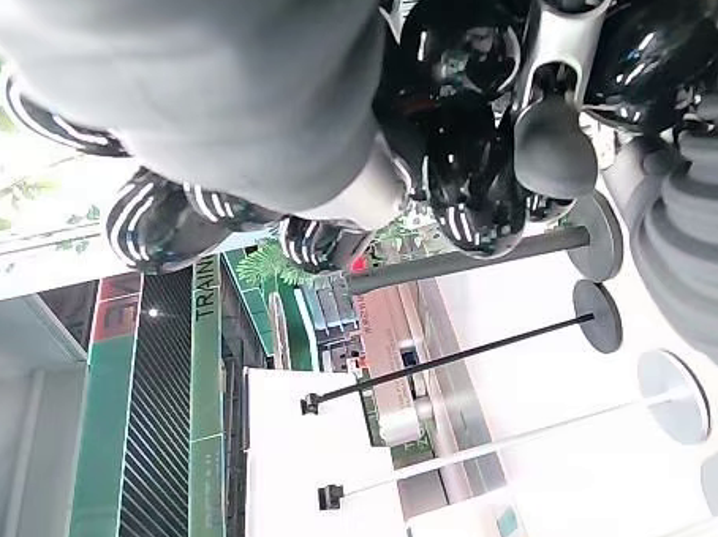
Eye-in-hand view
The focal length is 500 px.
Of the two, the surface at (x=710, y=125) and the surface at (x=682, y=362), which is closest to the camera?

It's the surface at (x=710, y=125).

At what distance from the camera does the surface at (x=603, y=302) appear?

I'd say 63.0 inches.

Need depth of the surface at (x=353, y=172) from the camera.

The camera is 3.0 inches from the surface at (x=353, y=172).

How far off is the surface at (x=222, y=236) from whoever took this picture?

Around 4.0 inches.

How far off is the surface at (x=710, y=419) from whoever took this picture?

Approximately 48.1 inches.

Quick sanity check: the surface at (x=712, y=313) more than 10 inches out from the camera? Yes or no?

No

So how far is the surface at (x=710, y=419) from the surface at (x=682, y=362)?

That's roughly 5.9 inches.

